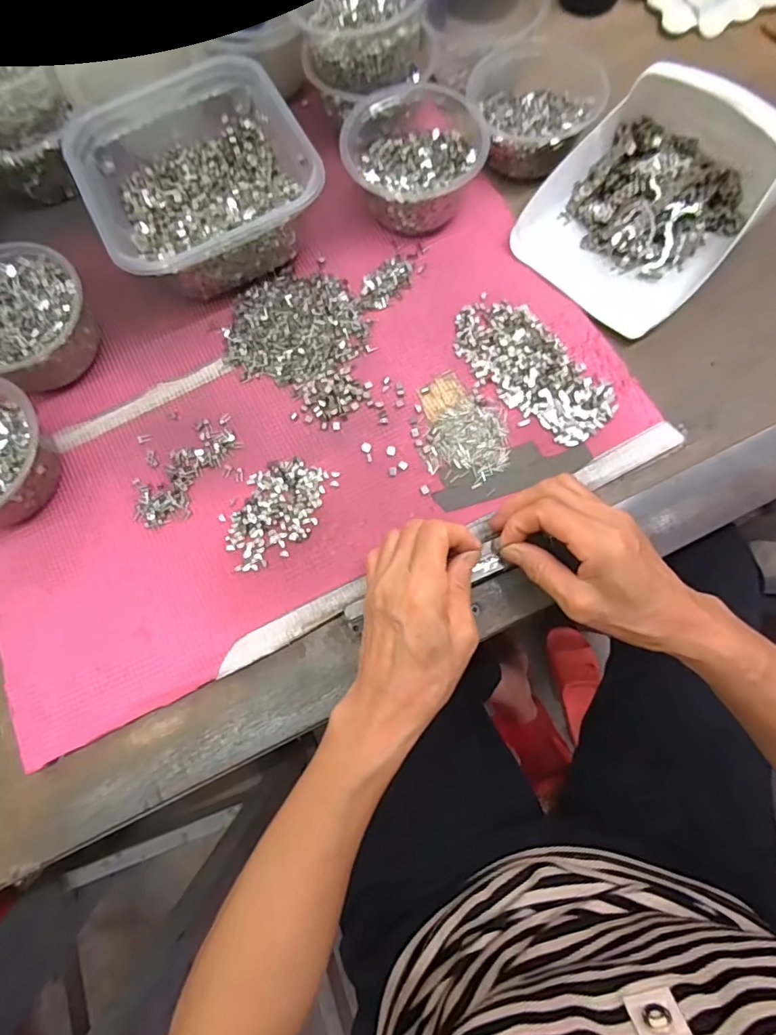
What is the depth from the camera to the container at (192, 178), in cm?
43.3
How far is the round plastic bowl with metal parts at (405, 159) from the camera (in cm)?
43.8
